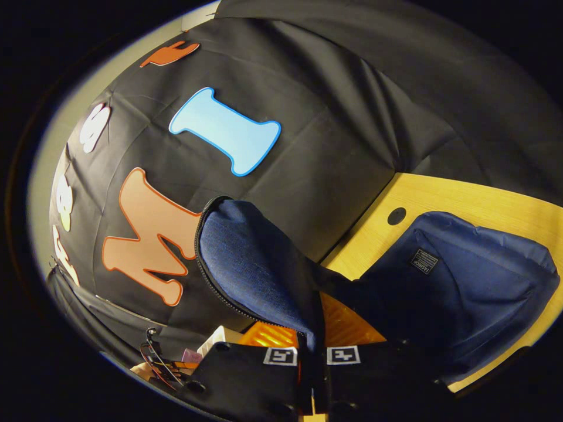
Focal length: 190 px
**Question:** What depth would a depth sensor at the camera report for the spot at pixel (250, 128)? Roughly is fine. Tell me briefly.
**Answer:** The spot at pixel (250, 128) has a depth from the camera of 0.42 metres.

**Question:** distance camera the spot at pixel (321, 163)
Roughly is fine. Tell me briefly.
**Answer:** The spot at pixel (321, 163) sits 0.45 metres from the camera.

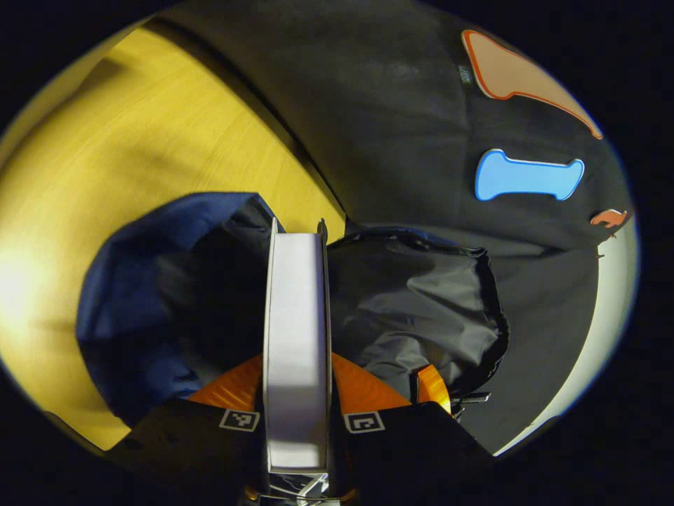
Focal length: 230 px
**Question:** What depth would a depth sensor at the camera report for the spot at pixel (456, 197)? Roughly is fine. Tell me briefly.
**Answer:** The spot at pixel (456, 197) has a depth from the camera of 0.42 metres.

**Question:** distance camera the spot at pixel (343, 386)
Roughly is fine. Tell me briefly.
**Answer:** The spot at pixel (343, 386) sits 0.09 metres from the camera.

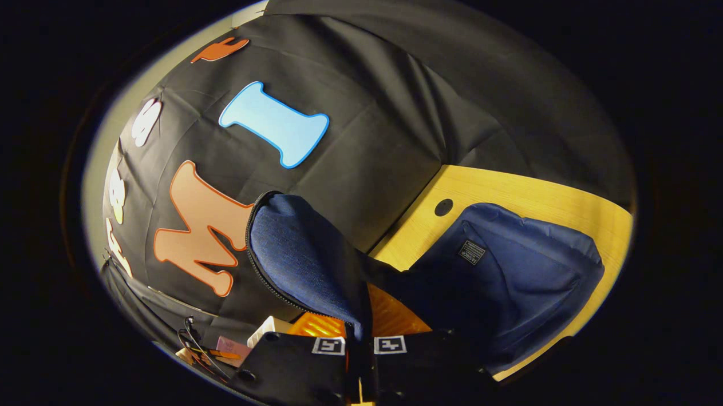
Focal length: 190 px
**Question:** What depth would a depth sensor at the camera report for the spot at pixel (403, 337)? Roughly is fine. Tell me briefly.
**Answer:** The spot at pixel (403, 337) has a depth from the camera of 0.06 metres.

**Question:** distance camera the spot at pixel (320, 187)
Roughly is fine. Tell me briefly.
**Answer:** The spot at pixel (320, 187) sits 0.44 metres from the camera.

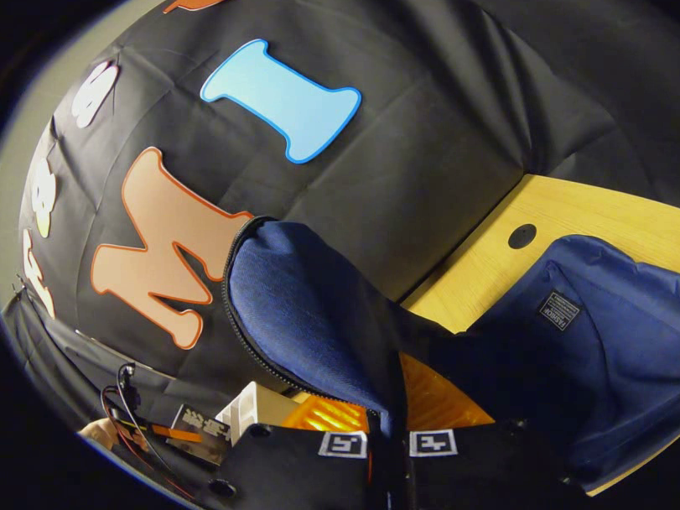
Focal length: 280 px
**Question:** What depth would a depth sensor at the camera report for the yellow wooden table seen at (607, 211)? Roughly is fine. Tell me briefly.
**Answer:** The yellow wooden table seen at (607, 211) has a depth from the camera of 0.25 metres.

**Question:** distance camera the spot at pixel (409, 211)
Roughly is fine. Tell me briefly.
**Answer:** The spot at pixel (409, 211) sits 0.46 metres from the camera.

